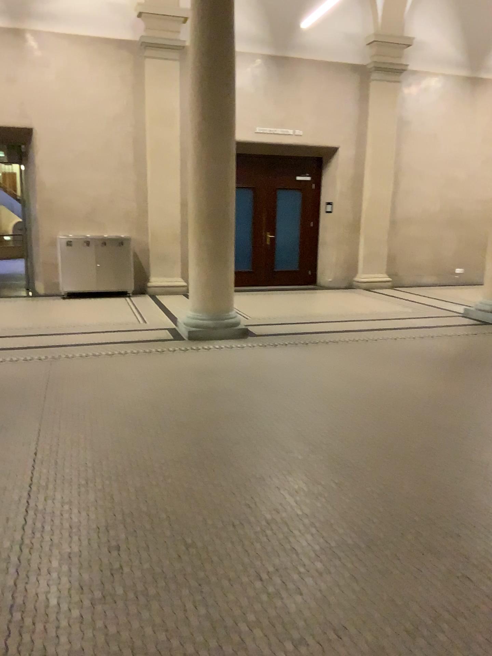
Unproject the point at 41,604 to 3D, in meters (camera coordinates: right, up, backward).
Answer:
(-0.73, -1.01, -1.94)

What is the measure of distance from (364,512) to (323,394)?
1.75 m

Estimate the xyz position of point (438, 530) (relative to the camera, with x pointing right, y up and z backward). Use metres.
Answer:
(0.87, -0.94, -2.45)

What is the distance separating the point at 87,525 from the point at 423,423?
233 centimetres

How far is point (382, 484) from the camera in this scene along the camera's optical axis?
2873mm

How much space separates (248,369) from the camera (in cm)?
495

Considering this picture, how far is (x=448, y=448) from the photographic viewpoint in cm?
332

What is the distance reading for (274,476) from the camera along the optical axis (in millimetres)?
2938

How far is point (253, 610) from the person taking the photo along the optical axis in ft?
6.36

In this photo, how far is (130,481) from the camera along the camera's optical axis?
9.30ft

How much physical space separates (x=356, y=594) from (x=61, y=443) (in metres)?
2.01

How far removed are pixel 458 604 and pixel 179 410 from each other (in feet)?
7.57

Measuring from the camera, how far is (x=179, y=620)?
1.89 metres

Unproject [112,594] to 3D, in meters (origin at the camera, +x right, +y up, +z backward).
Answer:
(-0.49, -1.01, -2.00)

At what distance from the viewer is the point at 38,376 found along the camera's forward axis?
15.2 ft

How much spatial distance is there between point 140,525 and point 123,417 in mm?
1348

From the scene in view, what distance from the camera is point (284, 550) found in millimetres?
2281

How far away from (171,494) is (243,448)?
666mm
